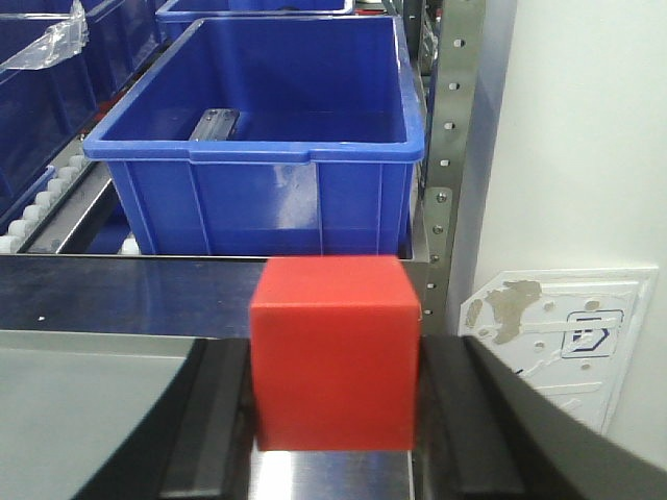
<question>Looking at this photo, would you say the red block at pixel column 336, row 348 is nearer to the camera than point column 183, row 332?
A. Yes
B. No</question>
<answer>A. Yes</answer>
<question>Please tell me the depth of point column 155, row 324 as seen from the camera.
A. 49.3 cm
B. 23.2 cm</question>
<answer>A. 49.3 cm</answer>
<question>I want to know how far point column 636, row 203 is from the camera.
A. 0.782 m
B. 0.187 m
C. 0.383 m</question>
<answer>A. 0.782 m</answer>
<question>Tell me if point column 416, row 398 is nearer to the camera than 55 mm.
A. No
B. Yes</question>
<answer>A. No</answer>
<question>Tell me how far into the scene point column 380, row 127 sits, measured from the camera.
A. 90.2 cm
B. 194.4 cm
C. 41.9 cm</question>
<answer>A. 90.2 cm</answer>
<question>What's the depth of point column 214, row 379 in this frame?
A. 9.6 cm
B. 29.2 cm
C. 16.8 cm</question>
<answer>A. 9.6 cm</answer>
